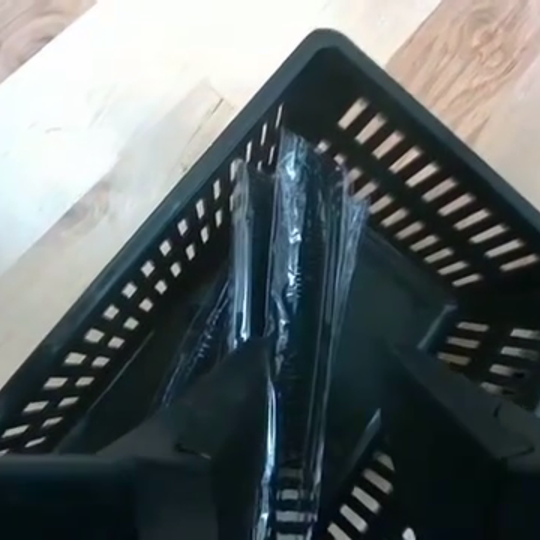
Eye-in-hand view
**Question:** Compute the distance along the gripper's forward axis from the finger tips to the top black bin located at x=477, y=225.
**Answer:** approx. 5.1 cm

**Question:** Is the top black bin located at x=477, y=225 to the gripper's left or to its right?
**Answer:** right

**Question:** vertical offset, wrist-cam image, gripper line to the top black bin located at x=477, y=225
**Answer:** up by 1.8 cm

